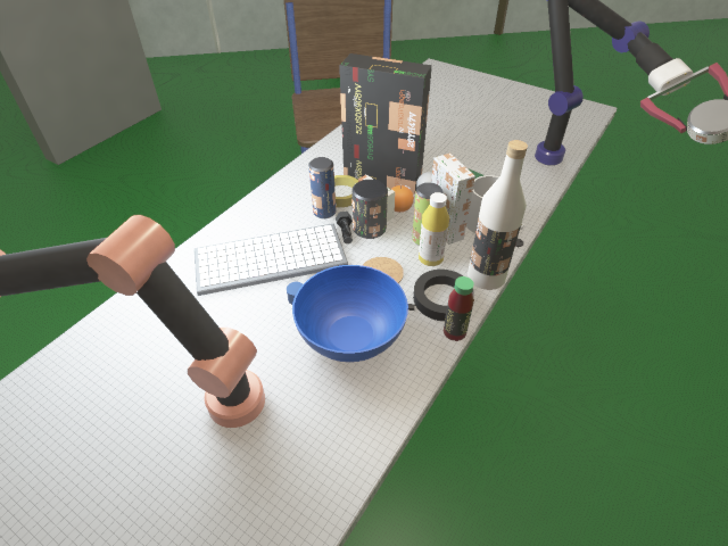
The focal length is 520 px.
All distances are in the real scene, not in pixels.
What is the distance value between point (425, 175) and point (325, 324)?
0.452 metres

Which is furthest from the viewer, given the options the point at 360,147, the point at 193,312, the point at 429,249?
the point at 360,147

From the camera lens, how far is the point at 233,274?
3.344ft

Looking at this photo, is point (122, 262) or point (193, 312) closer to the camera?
point (122, 262)

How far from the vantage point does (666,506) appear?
1.453m

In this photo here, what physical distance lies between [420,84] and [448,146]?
36.0 centimetres

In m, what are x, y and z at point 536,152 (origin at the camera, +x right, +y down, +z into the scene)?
(0.440, -0.306, 1.317)

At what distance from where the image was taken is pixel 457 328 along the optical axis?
0.899 metres

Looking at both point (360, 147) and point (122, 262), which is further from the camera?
point (360, 147)

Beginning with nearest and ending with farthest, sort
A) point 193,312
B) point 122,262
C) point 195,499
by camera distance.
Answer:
point 122,262, point 193,312, point 195,499

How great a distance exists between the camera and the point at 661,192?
8.085 ft

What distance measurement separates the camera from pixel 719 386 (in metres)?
1.724

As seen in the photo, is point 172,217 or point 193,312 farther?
point 172,217

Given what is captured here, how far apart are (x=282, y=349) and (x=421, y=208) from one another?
38.6 centimetres

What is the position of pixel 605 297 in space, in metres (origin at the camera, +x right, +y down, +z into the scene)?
(0.938, 0.095, 2.002)

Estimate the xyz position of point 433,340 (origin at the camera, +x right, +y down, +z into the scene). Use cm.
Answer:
(12.6, 12.2, 92.6)

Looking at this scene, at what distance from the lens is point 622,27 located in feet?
3.717

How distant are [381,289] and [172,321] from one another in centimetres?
39.5

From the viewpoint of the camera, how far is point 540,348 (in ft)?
6.016

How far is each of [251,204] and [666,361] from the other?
1514mm

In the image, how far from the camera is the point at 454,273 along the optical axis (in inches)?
39.74

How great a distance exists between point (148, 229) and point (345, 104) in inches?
24.32

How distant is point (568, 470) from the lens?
5.010ft
